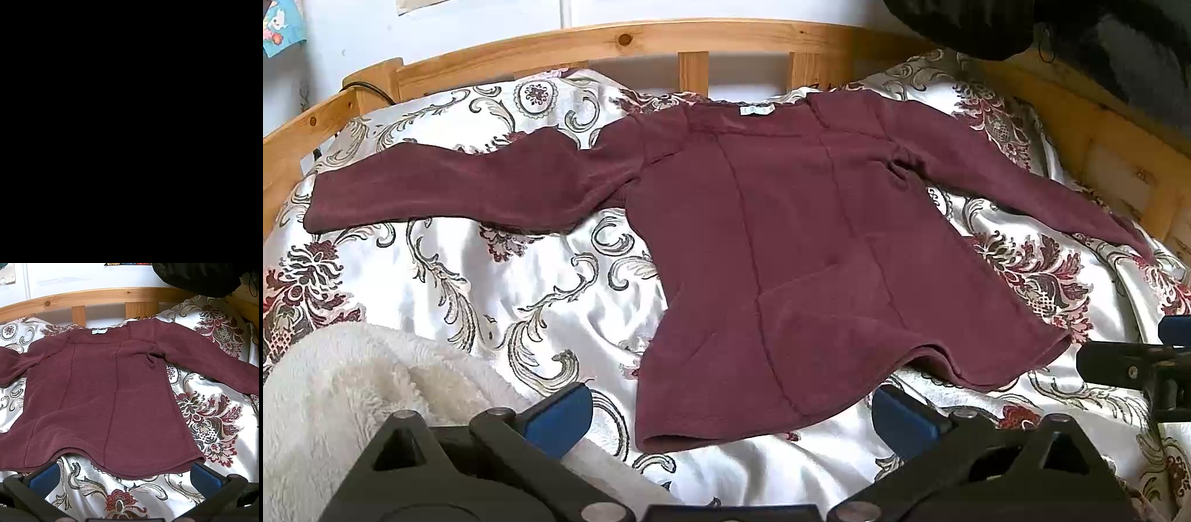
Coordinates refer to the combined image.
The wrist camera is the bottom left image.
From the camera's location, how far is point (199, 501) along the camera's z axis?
23.5 centimetres

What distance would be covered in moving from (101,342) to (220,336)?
33.5cm

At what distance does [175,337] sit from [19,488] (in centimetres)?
50.1

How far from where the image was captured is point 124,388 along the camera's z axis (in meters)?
0.43

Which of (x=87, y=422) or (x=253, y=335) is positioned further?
(x=253, y=335)

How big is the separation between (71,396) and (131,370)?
150mm

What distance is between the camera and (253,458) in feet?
0.83

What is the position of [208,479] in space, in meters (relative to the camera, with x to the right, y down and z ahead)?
(0.044, 0.047, 0.099)

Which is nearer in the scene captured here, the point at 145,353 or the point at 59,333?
the point at 145,353

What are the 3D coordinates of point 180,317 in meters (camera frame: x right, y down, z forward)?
(0.152, -0.227, 0.571)

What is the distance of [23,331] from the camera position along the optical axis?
607 mm

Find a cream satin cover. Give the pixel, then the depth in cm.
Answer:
[219,422], 33.2 cm

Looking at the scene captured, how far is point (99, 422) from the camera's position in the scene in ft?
1.20

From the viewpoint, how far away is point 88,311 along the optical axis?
677 mm

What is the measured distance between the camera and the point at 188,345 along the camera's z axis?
0.47m

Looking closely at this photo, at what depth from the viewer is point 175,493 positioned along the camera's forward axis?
251 millimetres

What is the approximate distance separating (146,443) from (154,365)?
215 millimetres

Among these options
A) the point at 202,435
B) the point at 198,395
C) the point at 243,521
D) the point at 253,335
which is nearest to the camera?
the point at 243,521
